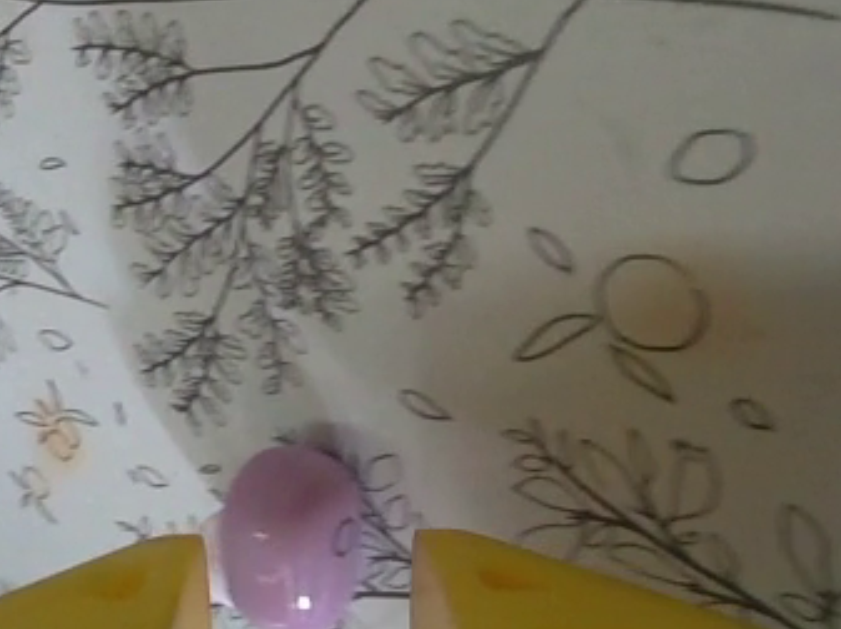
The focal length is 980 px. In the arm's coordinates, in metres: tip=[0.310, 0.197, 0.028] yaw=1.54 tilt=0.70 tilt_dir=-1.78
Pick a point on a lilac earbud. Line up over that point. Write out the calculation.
Lilac earbud: at (293, 540)
Going straight down, the gripper lands at: (407, 497)
Error right in the picture ≈ -0.008 m
Error up in the picture ≈ -0.002 m
Picture right, in the arm's axes = (cos(yaw), sin(yaw)) = (cos(1.54), sin(1.54)) = (0.031, 1.000)
Picture up, in the arm's axes = (-sin(yaw), cos(yaw)) = (-1.000, 0.031)
Move = error right × picture right + error up × picture up = -0.008 × (0.031, 1.000) + (-0.002) × (-1.000, 0.031) = (0.002, -0.008) m
Goal = tip + move = (0.310, 0.197) + (0.002, -0.008) = (0.312, 0.189) m
Length of the move = √(0.002² + (-0.008)²) = 0.008 m
Already lined up (within 0.02 m)? 0.008 < 0.02, so yes
